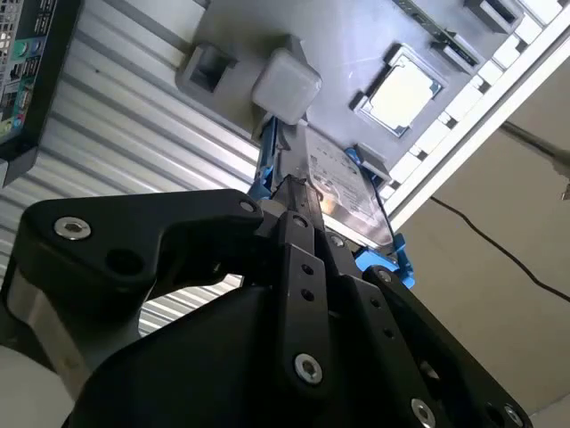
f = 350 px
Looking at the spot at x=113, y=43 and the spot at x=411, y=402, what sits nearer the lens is the spot at x=411, y=402.
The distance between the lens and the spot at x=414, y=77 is 29.2 cm.
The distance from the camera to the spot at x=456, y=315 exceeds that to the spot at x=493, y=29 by 141.6 cm.
